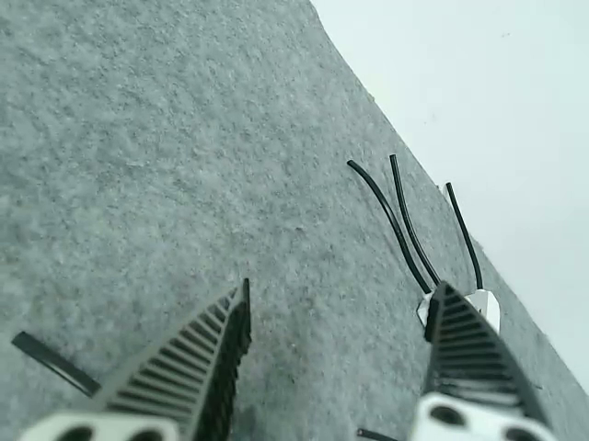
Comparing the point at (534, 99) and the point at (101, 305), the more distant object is the point at (534, 99).
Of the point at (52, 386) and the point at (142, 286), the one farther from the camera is the point at (142, 286).
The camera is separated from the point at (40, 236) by 0.16 meters.
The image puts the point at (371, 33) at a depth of 0.40 meters.
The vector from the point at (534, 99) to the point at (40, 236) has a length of 0.41 meters.
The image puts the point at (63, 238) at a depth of 0.17 meters.
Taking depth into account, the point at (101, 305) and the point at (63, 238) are 0.03 meters apart.
